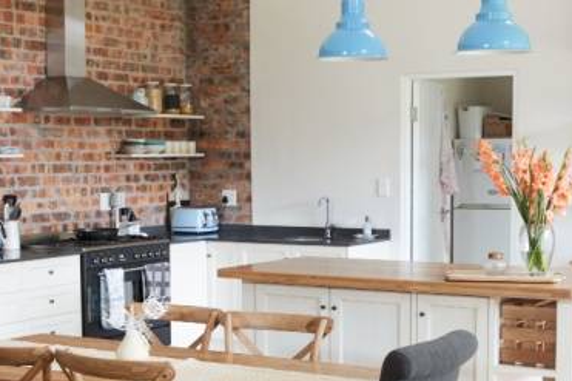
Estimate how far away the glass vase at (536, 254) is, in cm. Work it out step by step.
Edge pixels: (539, 228), (538, 275)
Physical size ≈ 20.6 cm
Apparent size = √((539 - 538)² + (275 - 228)²) = 47 px
Focal length ≈ 1240 px
Distance = focal length · physical size / apparent size = 1240 · 20.6 / 47 = 543.5 cm
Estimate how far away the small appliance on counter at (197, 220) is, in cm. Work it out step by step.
Edge pixels: (169, 220), (219, 220)
Physical size ≈ 34.9 cm
Apparent size = 219 - 169 = 50 px
Distance = focal length · physical size / apparent size = 1240 · 34.9 / 50 = 865.5 cm
